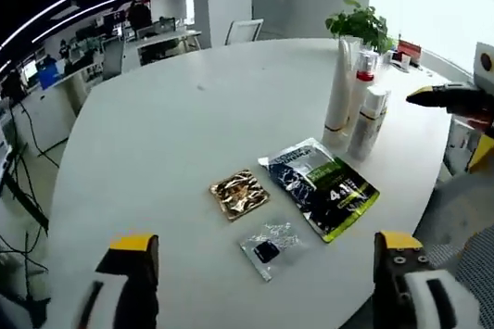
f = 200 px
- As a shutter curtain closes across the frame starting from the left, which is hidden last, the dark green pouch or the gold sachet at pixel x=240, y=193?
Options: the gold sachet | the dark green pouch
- the dark green pouch
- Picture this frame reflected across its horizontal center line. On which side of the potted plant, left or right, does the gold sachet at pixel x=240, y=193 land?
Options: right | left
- left
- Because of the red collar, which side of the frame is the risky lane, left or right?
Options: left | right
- right
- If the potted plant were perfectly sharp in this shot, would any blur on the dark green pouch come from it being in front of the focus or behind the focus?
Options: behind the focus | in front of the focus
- in front of the focus
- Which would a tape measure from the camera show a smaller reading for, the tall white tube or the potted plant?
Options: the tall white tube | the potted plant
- the tall white tube
